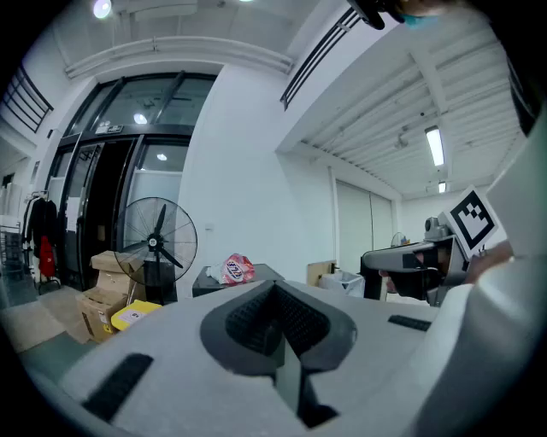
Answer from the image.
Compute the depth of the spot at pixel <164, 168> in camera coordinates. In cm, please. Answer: 148.6 centimetres
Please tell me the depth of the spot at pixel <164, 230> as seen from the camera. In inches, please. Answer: 37.4 inches
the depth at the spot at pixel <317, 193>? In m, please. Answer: 2.036 metres
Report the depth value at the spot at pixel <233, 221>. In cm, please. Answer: 146.2 centimetres
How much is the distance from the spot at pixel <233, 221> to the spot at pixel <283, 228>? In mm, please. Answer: 649 millimetres
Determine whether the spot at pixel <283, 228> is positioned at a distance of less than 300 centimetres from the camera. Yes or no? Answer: Yes
